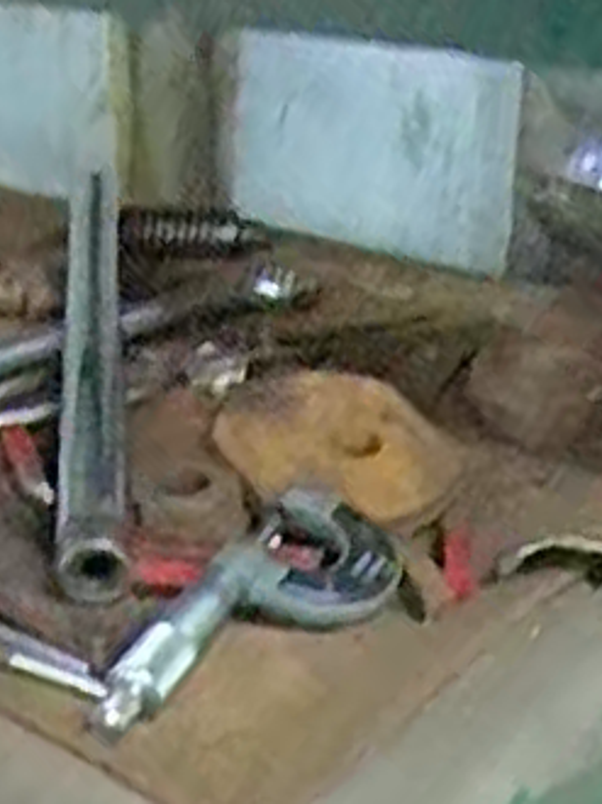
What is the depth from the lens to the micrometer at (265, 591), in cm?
44.5
